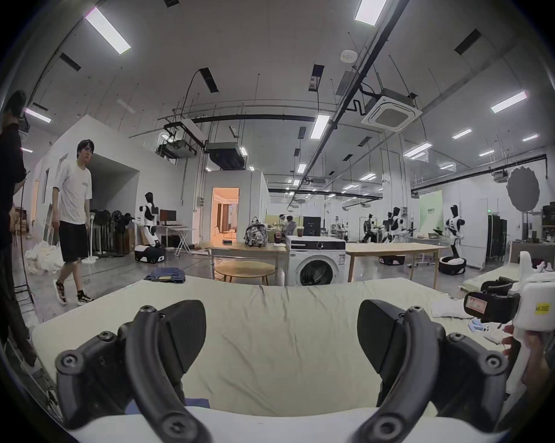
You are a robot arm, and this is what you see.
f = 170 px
depth reading for the surface at (399, 286) = 1.0 metres
more remote of the surface at (342, 309) and the surface at (285, 140) = the surface at (285, 140)
distance the surface at (174, 246) to the surface at (417, 276) = 6.7 metres
the surface at (174, 246) depth = 5.0 metres
estimated 3D distance, the surface at (296, 244) to the surface at (285, 140) = 7.7 metres
the surface at (417, 276) depth (from camera) = 2.7 metres
front-most of the surface at (342, 118), the surface at (296, 244) = the surface at (296, 244)
